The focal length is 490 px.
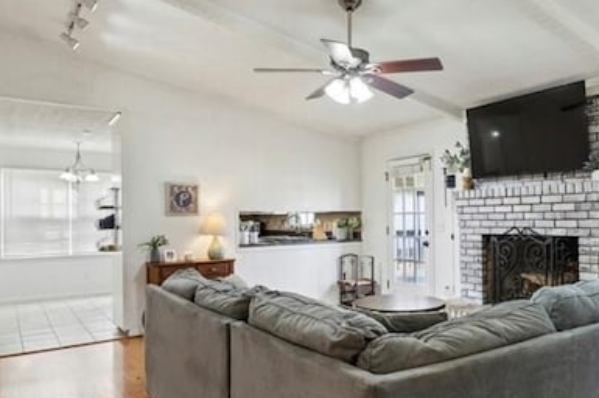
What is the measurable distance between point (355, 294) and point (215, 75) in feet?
11.5

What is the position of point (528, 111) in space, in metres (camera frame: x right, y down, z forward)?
(2.28, -0.88, 4.60)

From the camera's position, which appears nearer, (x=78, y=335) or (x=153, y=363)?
(x=153, y=363)

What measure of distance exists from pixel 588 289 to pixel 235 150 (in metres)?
5.02

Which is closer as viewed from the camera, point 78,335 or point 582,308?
point 582,308

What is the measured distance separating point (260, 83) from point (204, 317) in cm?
377

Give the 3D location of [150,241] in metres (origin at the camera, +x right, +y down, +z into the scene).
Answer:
(-1.68, 0.51, 5.88)

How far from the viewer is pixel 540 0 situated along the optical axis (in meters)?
3.08

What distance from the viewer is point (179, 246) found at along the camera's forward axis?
20.0 feet

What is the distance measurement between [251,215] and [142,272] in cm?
165

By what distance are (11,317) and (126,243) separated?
2359mm

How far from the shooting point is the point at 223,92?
20.4 feet

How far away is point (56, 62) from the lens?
544 centimetres

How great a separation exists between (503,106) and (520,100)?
0.67 ft

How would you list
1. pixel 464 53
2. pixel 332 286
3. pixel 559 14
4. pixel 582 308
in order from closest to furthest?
1. pixel 582 308
2. pixel 559 14
3. pixel 464 53
4. pixel 332 286

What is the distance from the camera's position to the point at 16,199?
8268mm

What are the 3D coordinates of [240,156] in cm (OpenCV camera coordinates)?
(-73, -54, 652)

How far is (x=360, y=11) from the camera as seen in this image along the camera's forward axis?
3734 mm

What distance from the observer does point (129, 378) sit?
13.3ft

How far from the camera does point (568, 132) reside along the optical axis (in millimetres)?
4273

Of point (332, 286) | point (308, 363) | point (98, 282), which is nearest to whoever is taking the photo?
point (308, 363)

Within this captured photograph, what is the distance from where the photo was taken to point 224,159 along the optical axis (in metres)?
6.41

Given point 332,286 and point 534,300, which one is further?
point 332,286
